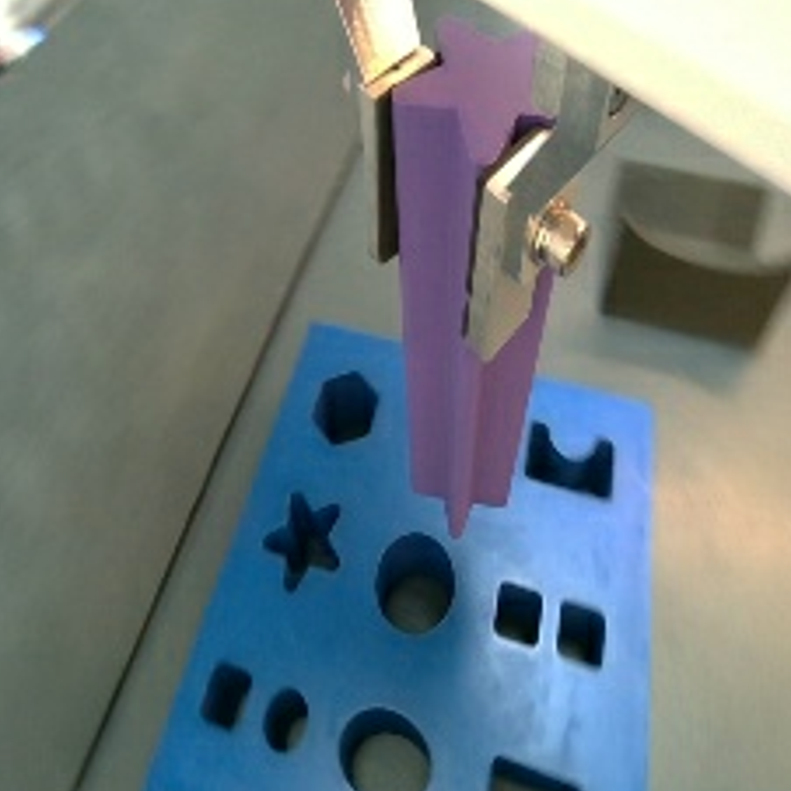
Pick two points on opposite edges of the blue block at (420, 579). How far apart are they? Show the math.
Actual size ≈ 23.2 cm
Edges: (222, 579), (649, 579)
Size in the image = 649 − 222 = 427 px
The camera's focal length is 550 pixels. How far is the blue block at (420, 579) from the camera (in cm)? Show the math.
Distance = focal length × actual size / size in the image = 550 × 23.2 / 427 = 29.9 cm
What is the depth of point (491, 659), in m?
0.278
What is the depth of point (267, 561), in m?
0.307
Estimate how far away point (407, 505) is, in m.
0.318
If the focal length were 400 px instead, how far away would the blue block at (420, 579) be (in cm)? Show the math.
Distance = focal length × actual size / size in the image = 400 × 23.2 / 427 = 21.7 cm
